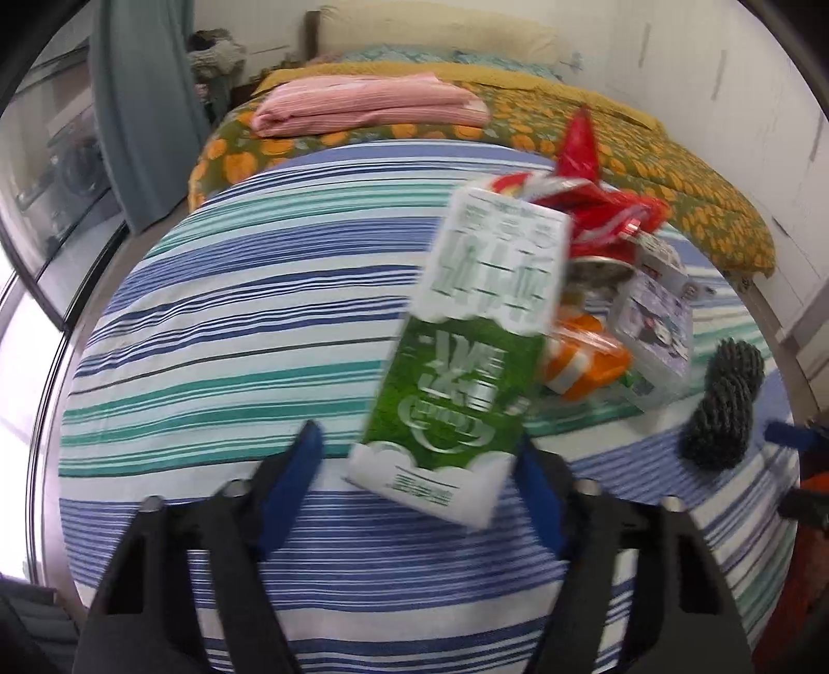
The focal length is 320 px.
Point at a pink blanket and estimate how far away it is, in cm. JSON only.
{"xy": [326, 103], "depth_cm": 33.2}
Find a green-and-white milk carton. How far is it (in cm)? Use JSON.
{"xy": [441, 434], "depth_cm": 8.8}
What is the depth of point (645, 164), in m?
0.443
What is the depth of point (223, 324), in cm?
16.3
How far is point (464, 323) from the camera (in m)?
0.096
